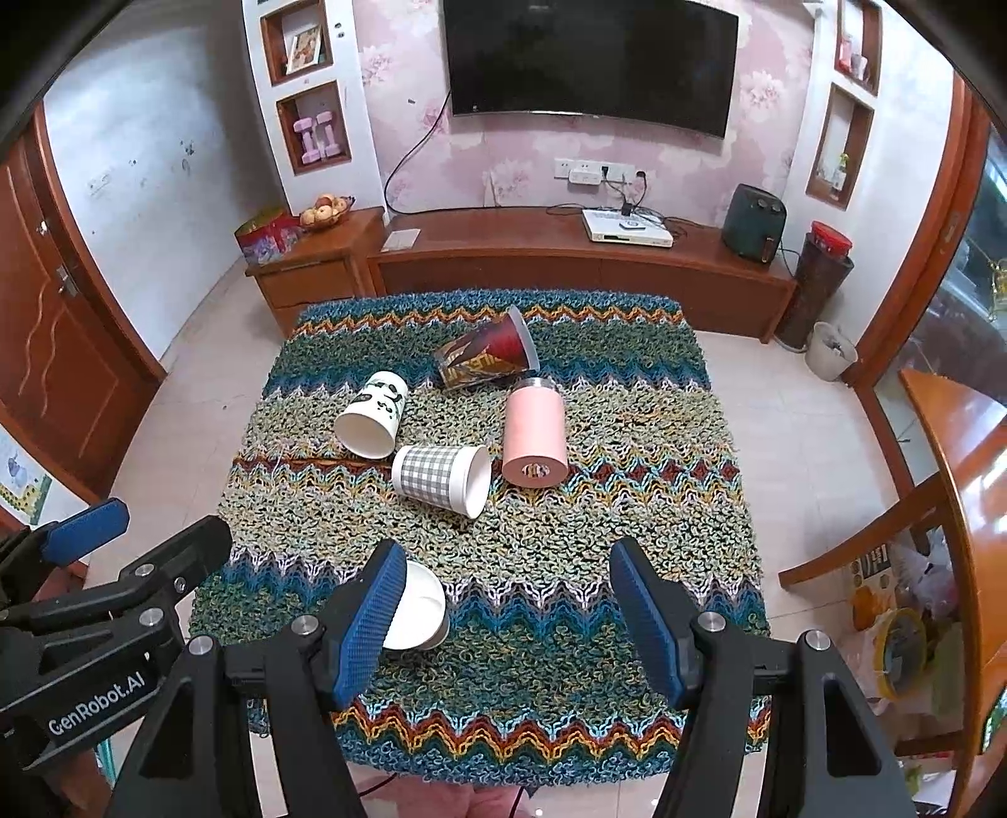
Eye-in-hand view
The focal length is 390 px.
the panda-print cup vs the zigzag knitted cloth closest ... The zigzag knitted cloth.
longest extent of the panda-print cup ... 10 cm.
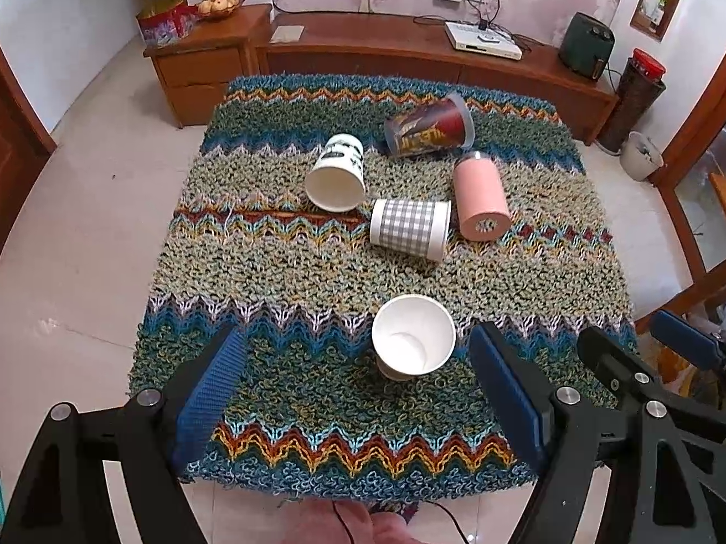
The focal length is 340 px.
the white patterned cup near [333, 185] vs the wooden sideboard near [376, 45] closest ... The white patterned cup.
